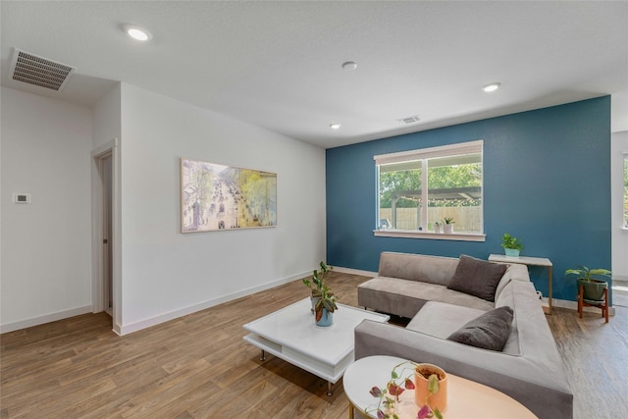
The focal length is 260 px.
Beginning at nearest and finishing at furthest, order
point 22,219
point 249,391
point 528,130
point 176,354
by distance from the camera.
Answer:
point 249,391 → point 176,354 → point 22,219 → point 528,130

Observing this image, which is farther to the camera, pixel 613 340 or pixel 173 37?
pixel 613 340

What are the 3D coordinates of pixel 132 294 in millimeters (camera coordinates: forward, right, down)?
(2803, -1965, 927)

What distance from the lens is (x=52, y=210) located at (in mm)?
3113

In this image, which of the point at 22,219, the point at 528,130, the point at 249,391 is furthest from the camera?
the point at 528,130

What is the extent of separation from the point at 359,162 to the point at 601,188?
3.43m

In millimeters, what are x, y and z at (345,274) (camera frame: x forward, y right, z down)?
(5367, 663, 1346)

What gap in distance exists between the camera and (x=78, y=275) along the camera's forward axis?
329cm

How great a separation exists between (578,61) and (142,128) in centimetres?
445

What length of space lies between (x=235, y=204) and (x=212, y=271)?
1004 millimetres

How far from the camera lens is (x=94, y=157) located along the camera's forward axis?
3.33 m

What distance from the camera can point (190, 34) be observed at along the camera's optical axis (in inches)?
79.1

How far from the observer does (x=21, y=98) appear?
9.53 feet

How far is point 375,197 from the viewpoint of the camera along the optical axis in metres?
5.11

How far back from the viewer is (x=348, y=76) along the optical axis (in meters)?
2.63

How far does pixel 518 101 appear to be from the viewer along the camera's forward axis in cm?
329

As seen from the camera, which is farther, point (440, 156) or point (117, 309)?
point (440, 156)

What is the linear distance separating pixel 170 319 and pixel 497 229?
15.3 feet

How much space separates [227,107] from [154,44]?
133cm

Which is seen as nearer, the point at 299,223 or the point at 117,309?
the point at 117,309

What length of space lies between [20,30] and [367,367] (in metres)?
3.30

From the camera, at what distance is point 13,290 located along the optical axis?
9.32 feet

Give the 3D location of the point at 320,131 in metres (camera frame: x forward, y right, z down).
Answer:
(4.52, 0.11, -1.36)
